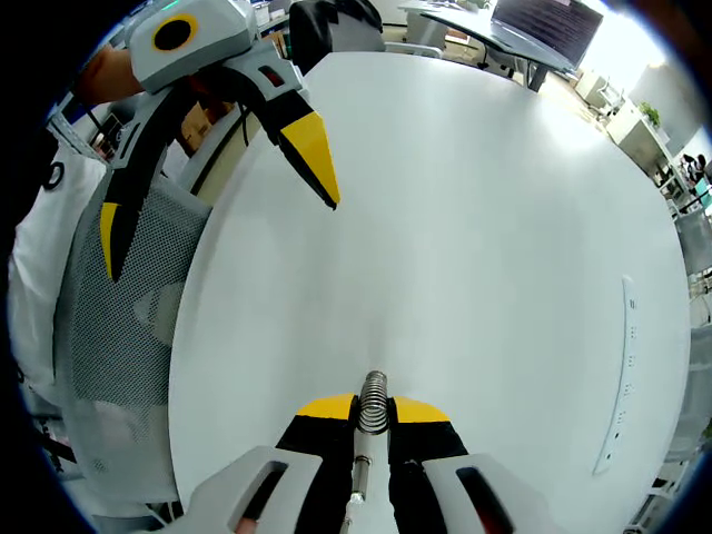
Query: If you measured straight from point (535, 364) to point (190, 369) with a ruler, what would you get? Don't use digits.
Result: thirty-five centimetres
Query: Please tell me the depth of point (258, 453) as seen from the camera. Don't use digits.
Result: five centimetres
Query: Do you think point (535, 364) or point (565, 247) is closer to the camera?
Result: point (535, 364)
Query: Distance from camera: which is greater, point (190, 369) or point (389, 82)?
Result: point (389, 82)
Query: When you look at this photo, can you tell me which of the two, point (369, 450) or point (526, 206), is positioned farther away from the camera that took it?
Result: point (526, 206)
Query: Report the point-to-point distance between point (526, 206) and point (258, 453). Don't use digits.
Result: thirty centimetres
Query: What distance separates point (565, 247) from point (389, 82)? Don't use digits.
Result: thirty-five centimetres
